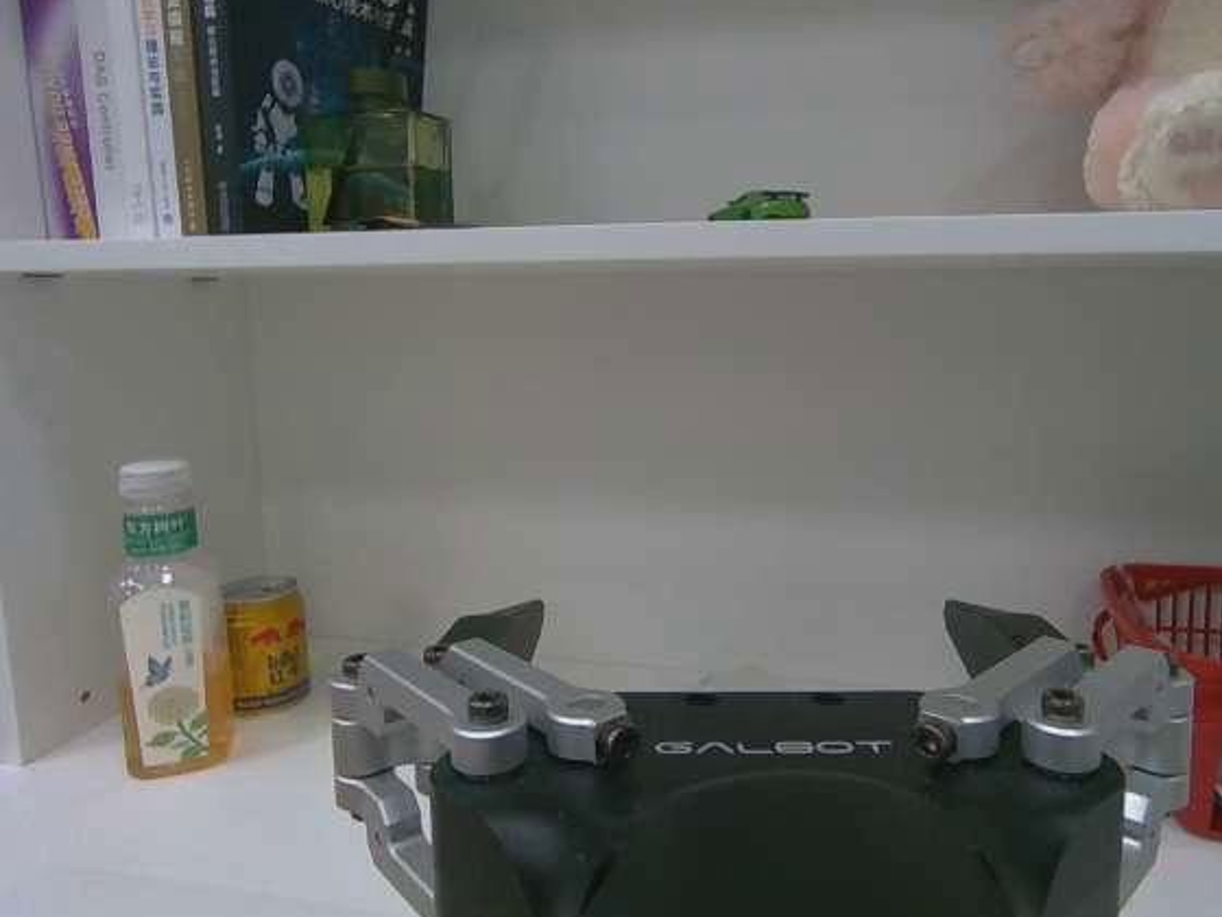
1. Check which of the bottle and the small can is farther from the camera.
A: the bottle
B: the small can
B
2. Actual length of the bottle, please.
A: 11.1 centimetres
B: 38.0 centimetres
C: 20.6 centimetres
C
